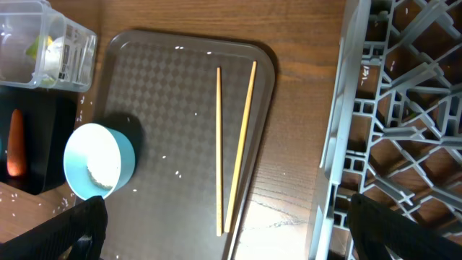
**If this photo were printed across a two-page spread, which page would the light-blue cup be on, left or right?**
Left

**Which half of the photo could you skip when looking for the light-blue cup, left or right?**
Right

